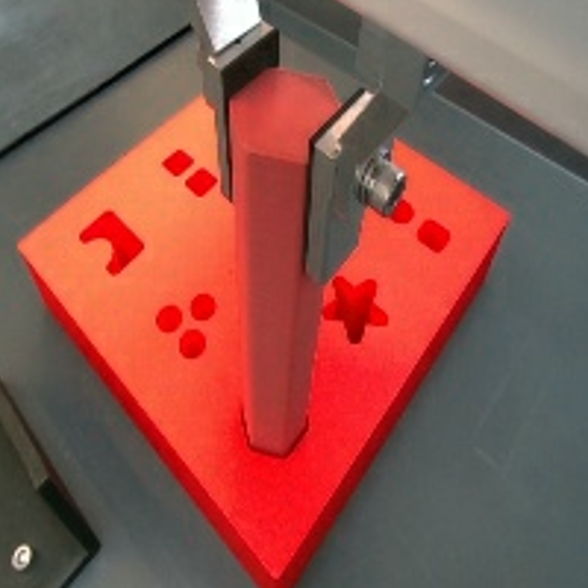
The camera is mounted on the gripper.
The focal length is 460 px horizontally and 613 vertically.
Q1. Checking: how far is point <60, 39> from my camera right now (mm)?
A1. That's 425 mm.

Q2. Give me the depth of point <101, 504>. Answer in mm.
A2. I'd say 257 mm.

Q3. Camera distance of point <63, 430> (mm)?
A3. 277 mm from the camera.

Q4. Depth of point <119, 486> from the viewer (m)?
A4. Maybe 0.262 m.

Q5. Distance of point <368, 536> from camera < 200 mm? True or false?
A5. false

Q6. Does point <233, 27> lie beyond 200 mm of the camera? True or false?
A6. false

